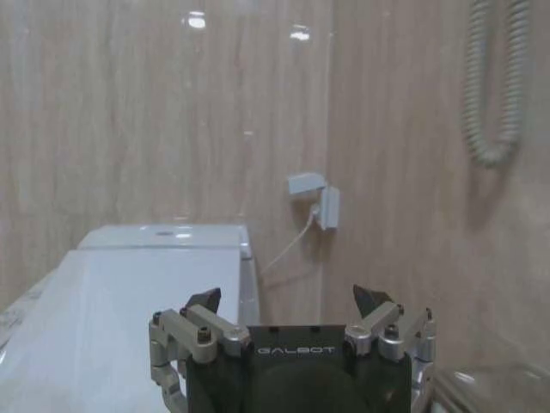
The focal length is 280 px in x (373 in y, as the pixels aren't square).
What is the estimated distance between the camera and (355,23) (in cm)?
78.8

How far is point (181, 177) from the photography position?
90.4cm

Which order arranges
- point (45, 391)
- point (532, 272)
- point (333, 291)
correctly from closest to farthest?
point (532, 272) < point (45, 391) < point (333, 291)

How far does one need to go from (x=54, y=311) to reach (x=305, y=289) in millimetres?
716

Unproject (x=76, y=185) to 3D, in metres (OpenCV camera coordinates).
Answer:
(-0.639, -0.055, 0.864)

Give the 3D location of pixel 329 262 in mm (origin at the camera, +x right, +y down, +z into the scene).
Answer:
(178, 141, 966)

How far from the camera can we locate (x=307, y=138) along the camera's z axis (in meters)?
0.931

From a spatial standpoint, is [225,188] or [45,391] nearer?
[45,391]

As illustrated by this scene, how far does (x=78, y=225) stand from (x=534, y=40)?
109.1 cm

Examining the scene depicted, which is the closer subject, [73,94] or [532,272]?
[532,272]

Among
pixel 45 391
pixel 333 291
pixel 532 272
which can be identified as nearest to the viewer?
pixel 532 272

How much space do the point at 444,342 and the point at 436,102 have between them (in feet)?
0.960

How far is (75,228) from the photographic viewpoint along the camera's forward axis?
86.7 centimetres

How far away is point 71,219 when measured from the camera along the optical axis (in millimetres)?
864

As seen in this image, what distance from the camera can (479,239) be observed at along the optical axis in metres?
0.369

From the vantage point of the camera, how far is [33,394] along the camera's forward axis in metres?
0.365

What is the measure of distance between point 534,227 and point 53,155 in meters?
1.133

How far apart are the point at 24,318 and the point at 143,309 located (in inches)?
8.41

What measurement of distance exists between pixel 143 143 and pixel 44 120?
0.971ft

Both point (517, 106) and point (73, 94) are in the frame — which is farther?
point (73, 94)

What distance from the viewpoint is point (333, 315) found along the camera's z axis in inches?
36.71

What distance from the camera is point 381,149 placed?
64.0cm

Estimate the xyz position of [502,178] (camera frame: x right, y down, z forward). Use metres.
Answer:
(0.275, -0.028, 0.336)
